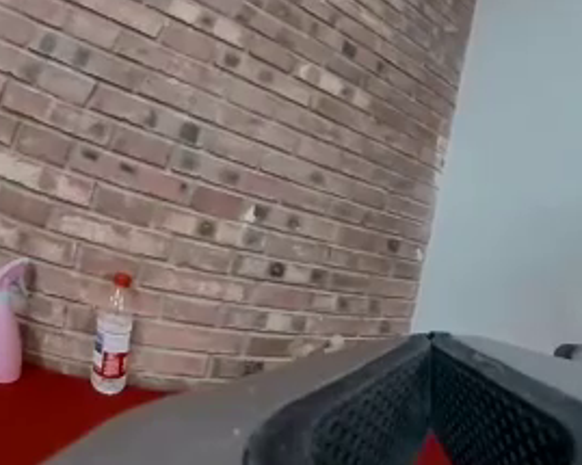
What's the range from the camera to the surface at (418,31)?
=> 83.9 cm or so.
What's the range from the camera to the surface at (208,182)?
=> 71.6 cm or so.
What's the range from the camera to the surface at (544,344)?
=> 55.2 cm or so.
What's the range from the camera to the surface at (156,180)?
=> 68.2 cm or so.
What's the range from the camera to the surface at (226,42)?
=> 68.2 cm or so.
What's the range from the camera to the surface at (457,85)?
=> 91.5 cm or so.
